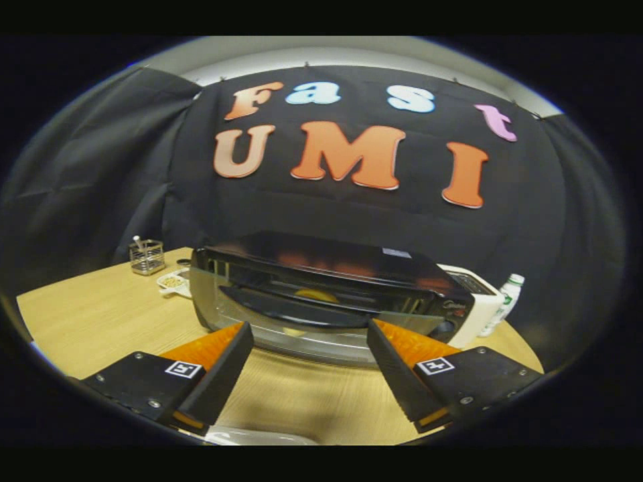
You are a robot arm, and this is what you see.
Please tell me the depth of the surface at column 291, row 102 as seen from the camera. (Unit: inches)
29.0
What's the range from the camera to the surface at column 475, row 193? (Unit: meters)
0.633
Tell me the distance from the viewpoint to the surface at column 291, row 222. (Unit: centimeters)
83.9
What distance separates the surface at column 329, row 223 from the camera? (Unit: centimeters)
79.8
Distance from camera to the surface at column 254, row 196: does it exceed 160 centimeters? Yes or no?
No.
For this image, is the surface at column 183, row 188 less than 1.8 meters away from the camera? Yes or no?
Yes.
